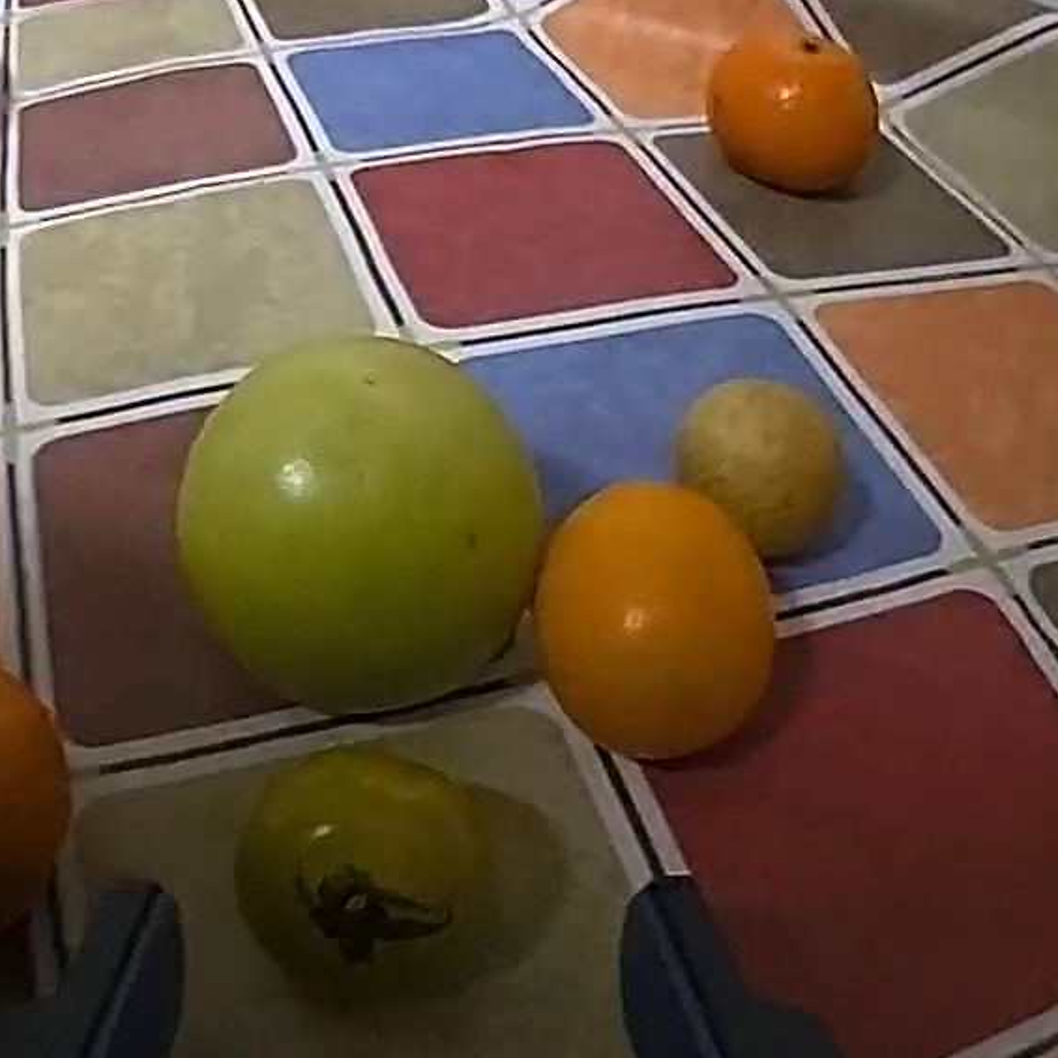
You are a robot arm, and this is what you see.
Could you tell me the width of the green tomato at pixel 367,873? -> 2.9 centimetres
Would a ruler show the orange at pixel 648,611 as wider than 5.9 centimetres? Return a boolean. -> false
